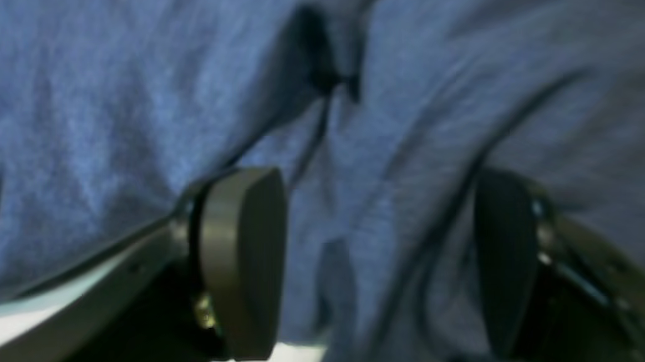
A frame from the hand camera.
Question: Compare the depth of the point at (9,39) and the point at (294,45). Which is farther?
(A) the point at (9,39)
(B) the point at (294,45)
Answer: A

Question: Compare the depth of the point at (254,49) and the point at (99,23). Which is farther?
(A) the point at (99,23)
(B) the point at (254,49)
Answer: A

Question: How far would I have to move to get from the point at (294,45) to the point at (323,354) in a straight line?
(A) 30 mm
(B) 63 mm
(C) 132 mm
(D) 277 mm
Answer: C

Question: Need depth of the point at (323,354) from the camera.
(A) 292 mm
(B) 195 mm
Answer: B

Question: The point at (322,269) — depth?
(A) 83 mm
(B) 180 mm
Answer: B

Question: What's the camera's distance to the point at (296,26)?
(A) 204 mm
(B) 112 mm
Answer: A

